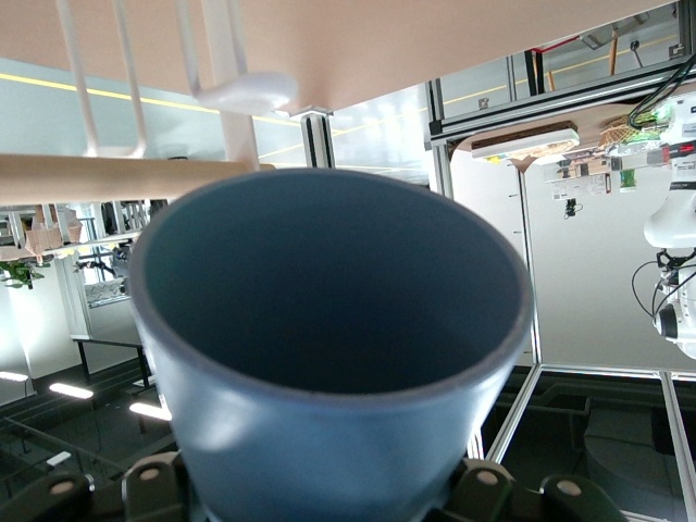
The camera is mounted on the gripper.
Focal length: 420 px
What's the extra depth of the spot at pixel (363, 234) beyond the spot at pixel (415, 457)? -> 44 mm
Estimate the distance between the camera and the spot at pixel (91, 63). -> 414 mm
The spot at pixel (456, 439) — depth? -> 78 mm
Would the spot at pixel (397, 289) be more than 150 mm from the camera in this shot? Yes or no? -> no
